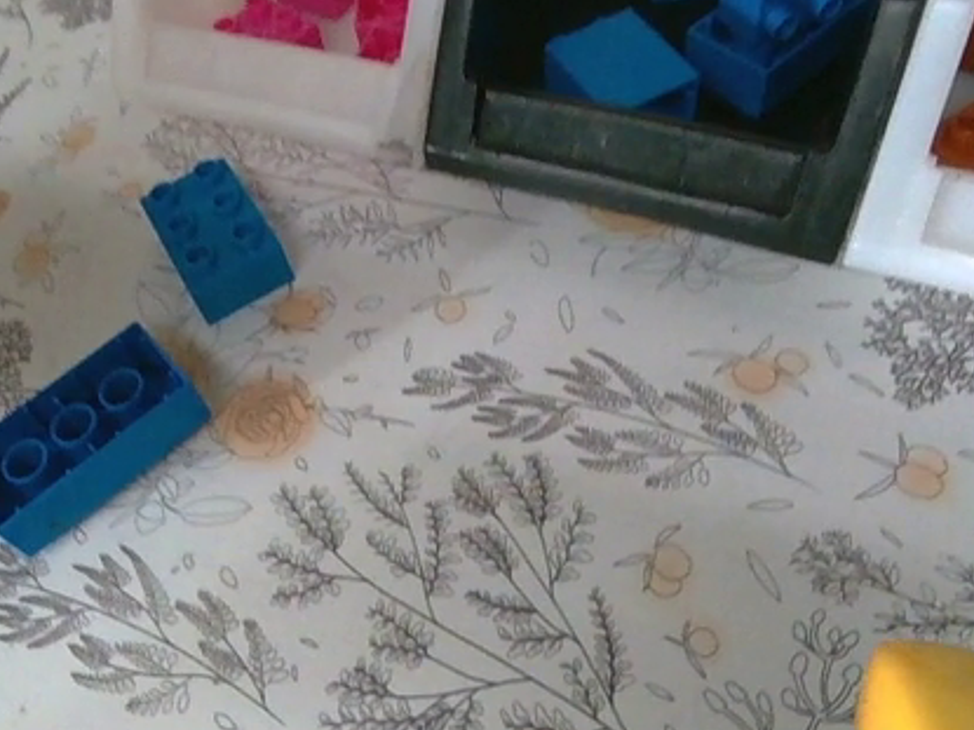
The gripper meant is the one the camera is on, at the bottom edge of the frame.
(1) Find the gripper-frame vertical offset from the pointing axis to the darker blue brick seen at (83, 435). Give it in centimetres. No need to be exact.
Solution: Down by 6 cm.
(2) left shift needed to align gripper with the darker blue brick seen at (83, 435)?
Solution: Yep.
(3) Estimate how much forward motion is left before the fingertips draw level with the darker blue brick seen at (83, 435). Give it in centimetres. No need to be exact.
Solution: ~16 cm.
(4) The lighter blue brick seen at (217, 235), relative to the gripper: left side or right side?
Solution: Left.
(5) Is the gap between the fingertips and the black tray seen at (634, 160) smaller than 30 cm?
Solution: Yep.
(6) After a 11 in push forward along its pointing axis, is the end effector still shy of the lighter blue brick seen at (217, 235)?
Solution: Nope.
